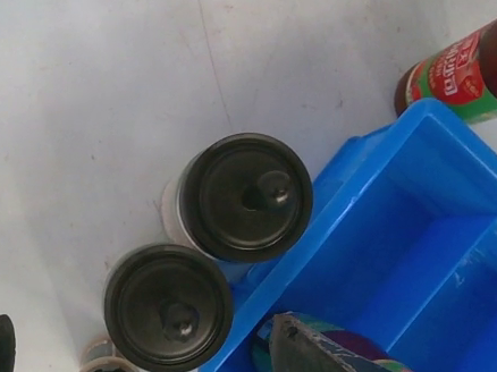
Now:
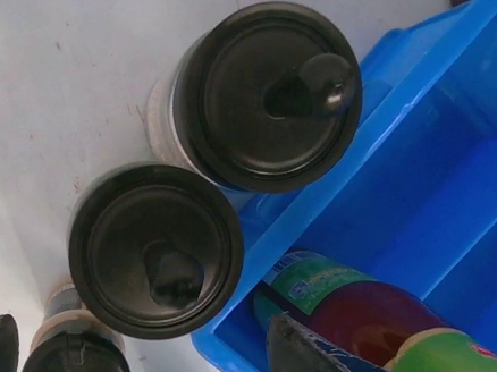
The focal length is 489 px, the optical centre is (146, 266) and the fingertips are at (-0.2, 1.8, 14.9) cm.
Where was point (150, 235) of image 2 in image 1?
[162, 295]
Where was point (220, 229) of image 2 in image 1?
[214, 289]
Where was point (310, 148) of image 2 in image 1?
[277, 230]
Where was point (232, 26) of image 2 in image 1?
[218, 149]
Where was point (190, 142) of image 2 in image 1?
[191, 228]
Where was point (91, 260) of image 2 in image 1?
[121, 314]
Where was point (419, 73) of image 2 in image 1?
[361, 173]
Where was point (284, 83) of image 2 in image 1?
[251, 188]
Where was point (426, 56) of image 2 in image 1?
[364, 161]
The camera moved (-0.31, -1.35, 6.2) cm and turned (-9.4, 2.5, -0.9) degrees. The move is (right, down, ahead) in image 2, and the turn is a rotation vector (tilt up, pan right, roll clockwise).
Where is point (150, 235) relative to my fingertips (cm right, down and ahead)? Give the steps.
In image 1: (162, 295)
Lens distortion: small
With the camera's turn undone = (162, 295) rotated by (9.4, -2.5, 0.9) degrees = (141, 215)
Parallax in y = 215 - 235 = -20 px
Pixels from centre = 215 - 266 = -51 px
Depth = (focal length * move down - pixels from centre * move ahead) / parallax = (489 * (-1.35) - (-51) * 6.2) / (-20) = (-660.15 - (-316.2)) / (-20) = -343.95 / (-20) = 17.2 cm
Right of the camera = (x - centre x) * depth / focal length = (150 - 146) * 17.2 / 489 = 0.1 cm
Down from the camera = (y - centre y) * depth / focal length = (235 - 266) * 17.2 / 489 = -1.1 cm
From the fingertips = (right, down, depth) - fingertips = (0.1, -1.1, 17.2) - (-0.2, 1.8, 14.9) = (0.3, -2.9, 2.3) cm
If I closed now, would that point be between the fingertips? no
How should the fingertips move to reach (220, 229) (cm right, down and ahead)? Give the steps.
In image 1: (214, 289)
Lens distortion: small
With the camera's turn undone = (214, 289) rotated by (9.4, -2.5, 0.9) degrees = (193, 209)
Parallax in x = 193 - 220 = -27 px
Pixels from centre = 193 - 146 = 47 px
Depth = (focal length * move right - pixels from centre * move ahead) / parallax = (489 * (-0.31) - 47 * 6.2) / (-27) = (-151.59 - 291.4) / (-27) = -442.99 / (-27) = 16.4 cm
Right of the camera = (x - centre x) * depth / focal length = (220 - 146) * 16.4 / 489 = 2.5 cm
Down from the camera = (y - centre y) * depth / focal length = (229 - 266) * 16.4 / 489 = -1.2 cm
From the fingertips = (right, down, depth) - fingertips = (2.5, -1.2, 16.4) - (-0.2, 1.8, 14.9) = (2.7, -3.0, 1.5) cm
If I closed now, would that point be between the fingertips? no
